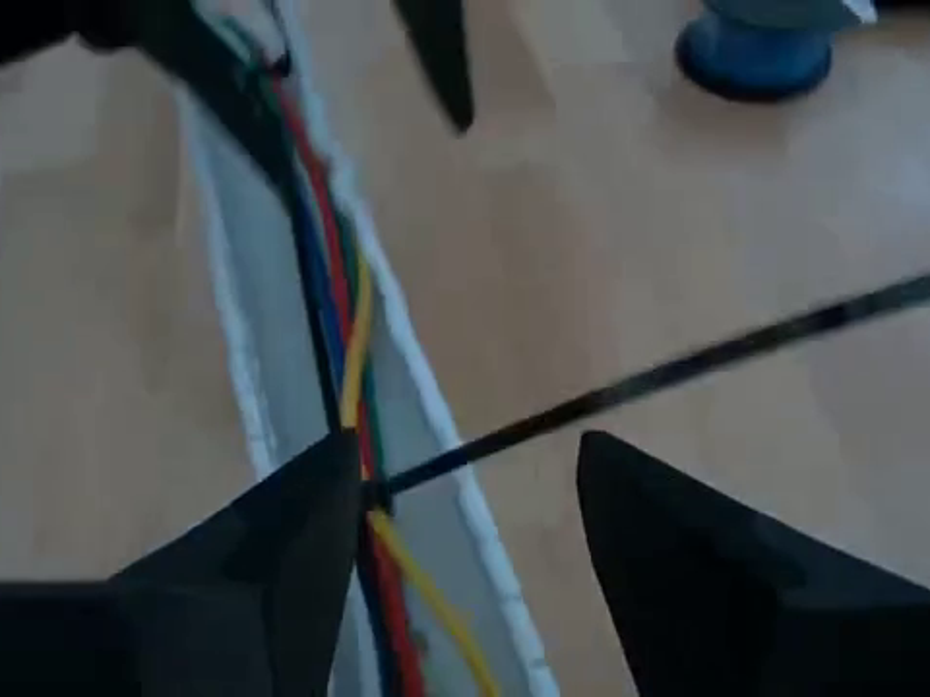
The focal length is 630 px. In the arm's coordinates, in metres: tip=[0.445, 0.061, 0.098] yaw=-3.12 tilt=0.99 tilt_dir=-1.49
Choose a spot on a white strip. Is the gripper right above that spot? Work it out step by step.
White strip: pixel (527, 645)
Where the gripper would land: (483, 604)
Error right in the picture ≈ 0.012 m
Error up in the picture ≈ -0.011 m
Picture right, in the arm's axes = (cos(yaw), sin(yaw)) = (cos(-3.12), sin(-3.12)) = (-1.000, -0.022)
Picture up, in the arm's axes = (-sin(yaw), cos(yaw)) = (0.022, -1.000)
Move = error right · picture right + error up · picture up = 0.012 · (-1.000, -0.022) + (-0.011) · (0.022, -1.000) = (-0.012, 0.011) m
Goal = tip + move = (0.445, 0.061) + (-0.012, 0.011) = (0.433, 0.072) m
Length of the move = √((-0.012)² + 0.011²) = 0.016 m
Lined up (within 0.02 m)? 0.016 < 0.02, so yes
